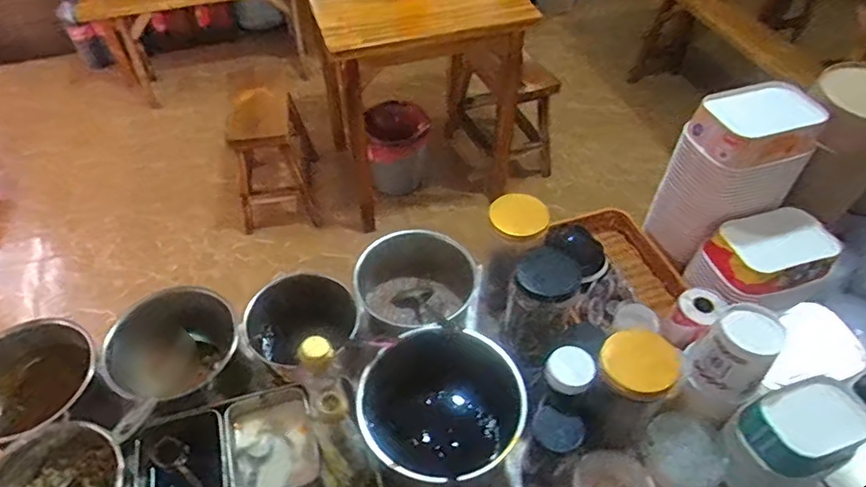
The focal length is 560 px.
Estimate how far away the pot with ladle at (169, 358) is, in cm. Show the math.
Edges: (101, 349), (237, 349)
Actual span ~ 18.2 cm
Apparent span = 237 - 101 = 136 px
Distance from the camera = focal length * actual span / apparent span = 560 * 18.2 / 136 = 74.9 cm
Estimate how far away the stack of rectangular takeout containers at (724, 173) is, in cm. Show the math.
Edges: (785, 82), (672, 260)
Actual span ~ 32.0 cm
Apparent span = sqrt((785 - 672)**2 + (260 - 82)**2) = 211 px
Distance from the camera = focal length * actual span / apparent span = 560 * 32.0 / 211 = 84.9 cm
